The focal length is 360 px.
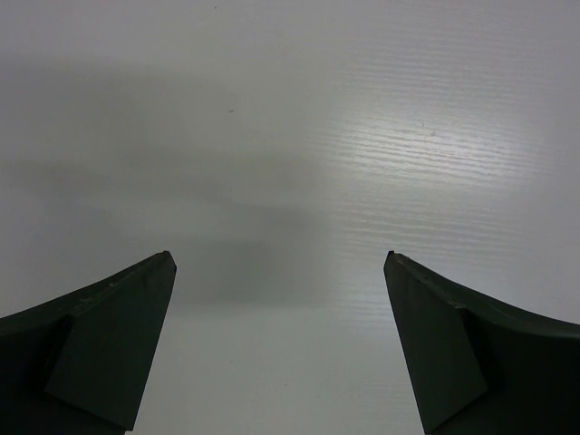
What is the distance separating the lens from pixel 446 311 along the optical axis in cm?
9.2

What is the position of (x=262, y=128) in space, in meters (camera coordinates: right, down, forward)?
(-0.018, -0.051, 0.202)

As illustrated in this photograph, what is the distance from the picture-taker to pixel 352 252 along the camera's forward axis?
221 millimetres

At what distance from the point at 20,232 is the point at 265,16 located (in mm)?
188

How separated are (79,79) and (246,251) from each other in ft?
0.435

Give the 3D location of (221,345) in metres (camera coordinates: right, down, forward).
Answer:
(-0.047, 0.083, 0.231)

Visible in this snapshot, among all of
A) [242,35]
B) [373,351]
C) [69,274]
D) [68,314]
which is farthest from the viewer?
[373,351]

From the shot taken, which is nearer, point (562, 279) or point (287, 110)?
point (287, 110)

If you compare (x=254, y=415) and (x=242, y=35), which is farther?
(x=254, y=415)

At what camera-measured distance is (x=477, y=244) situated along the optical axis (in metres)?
0.223

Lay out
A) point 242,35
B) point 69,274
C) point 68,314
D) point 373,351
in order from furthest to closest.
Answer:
1. point 373,351
2. point 69,274
3. point 242,35
4. point 68,314

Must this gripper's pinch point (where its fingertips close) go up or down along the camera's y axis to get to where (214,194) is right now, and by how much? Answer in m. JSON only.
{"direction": "up", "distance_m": 0.032}

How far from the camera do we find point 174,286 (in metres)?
0.221

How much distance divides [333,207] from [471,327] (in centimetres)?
13.9

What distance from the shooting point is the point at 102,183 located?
205 mm

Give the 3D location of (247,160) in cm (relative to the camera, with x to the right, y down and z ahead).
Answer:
(-2.6, -3.3, 20.6)

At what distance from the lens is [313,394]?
0.243m

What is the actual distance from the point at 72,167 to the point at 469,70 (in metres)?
0.234

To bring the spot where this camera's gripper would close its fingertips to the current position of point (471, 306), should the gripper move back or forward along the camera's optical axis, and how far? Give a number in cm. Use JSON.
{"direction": "back", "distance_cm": 6.3}

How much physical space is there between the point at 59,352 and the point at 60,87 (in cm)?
17.0

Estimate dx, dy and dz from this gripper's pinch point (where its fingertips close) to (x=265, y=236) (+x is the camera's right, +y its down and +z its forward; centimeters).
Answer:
(-1.0, -0.7, 6.7)

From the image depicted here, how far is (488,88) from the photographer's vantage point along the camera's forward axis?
0.665 ft

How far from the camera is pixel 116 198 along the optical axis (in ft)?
0.678

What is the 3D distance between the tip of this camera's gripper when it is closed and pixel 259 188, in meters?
0.071

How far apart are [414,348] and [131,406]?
0.306 ft

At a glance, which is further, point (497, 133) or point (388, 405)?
point (388, 405)

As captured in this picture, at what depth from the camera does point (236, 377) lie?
0.237 metres
